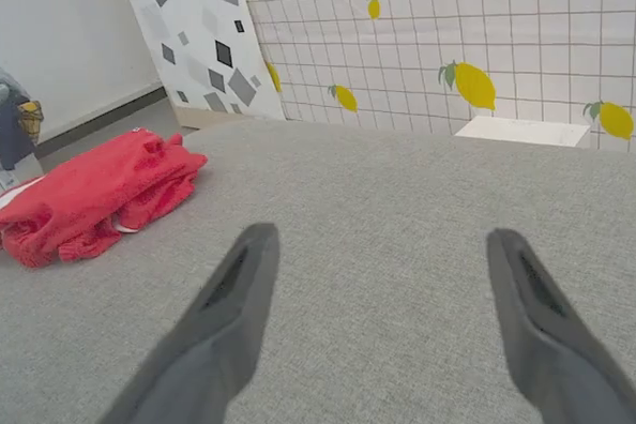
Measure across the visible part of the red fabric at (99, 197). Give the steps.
Physical size ≈ 15.3 cm
Edges: (9, 251), (182, 148)
Size in pixels = sqrt((182 - 9)^2 + (251 - 148)^2) = 201 px
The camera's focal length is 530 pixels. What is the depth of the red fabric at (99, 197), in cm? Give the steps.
Distance from the camera = focal length * physical size / size in pixels = 530 * 15.3 / 201 = 40.3 cm
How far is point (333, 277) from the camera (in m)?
0.317
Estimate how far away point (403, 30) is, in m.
1.030
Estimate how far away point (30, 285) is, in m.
0.398
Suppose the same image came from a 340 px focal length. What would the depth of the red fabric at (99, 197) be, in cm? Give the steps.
Distance from the camera = focal length * physical size / size in pixels = 340 * 15.3 / 201 = 25.9 cm
